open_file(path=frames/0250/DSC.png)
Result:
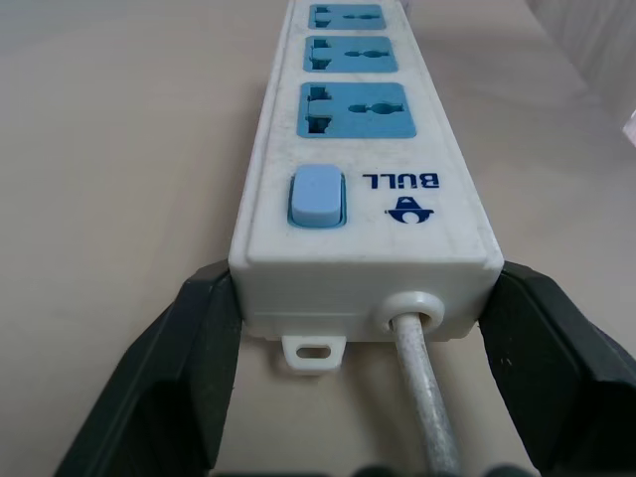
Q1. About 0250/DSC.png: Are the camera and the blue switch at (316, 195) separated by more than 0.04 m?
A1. Yes.

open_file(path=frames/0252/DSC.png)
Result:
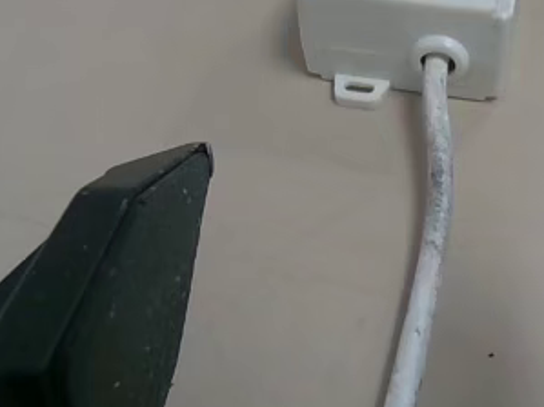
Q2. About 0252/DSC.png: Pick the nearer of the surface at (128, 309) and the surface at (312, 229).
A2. The surface at (128, 309).

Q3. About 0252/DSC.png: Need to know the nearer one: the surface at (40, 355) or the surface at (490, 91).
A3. The surface at (40, 355).

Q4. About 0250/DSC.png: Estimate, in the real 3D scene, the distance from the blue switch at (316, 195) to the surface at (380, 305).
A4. 0.029 m.

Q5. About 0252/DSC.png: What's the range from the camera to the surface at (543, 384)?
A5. 0.151 m.

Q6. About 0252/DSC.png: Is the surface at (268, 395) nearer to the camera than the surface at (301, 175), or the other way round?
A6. The surface at (268, 395).

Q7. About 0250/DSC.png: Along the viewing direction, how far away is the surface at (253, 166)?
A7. 0.105 m.

